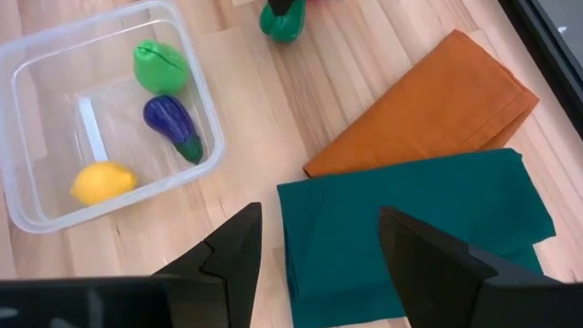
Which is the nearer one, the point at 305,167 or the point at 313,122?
the point at 305,167

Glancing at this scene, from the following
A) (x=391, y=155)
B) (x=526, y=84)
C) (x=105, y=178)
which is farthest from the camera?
(x=526, y=84)

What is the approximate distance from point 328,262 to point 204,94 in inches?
6.89

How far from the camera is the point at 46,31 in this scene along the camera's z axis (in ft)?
0.845

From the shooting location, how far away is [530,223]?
265 millimetres

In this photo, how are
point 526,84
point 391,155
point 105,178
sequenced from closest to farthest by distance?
point 105,178
point 391,155
point 526,84

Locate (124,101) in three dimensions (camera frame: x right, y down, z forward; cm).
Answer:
(-17.6, -6.6, 31.4)

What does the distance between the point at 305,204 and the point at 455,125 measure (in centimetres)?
17.5

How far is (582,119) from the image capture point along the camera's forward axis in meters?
0.315

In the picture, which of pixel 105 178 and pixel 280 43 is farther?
pixel 280 43

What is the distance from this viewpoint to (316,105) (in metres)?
0.320

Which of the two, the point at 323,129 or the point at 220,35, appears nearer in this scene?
the point at 323,129

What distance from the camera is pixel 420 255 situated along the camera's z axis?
81 millimetres

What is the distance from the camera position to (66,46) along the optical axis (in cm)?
26.9

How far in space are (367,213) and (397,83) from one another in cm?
14.4

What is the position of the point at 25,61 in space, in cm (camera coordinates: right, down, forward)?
(-23.7, -9.1, 26.5)

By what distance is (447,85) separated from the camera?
0.315 meters

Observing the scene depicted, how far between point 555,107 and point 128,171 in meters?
0.440

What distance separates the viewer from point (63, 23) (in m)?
0.336

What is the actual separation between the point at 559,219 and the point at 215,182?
34.4 cm

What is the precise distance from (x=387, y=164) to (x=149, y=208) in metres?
0.237

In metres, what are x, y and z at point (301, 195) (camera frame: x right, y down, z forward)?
(0.009, 0.029, 0.278)

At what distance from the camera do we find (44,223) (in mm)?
219
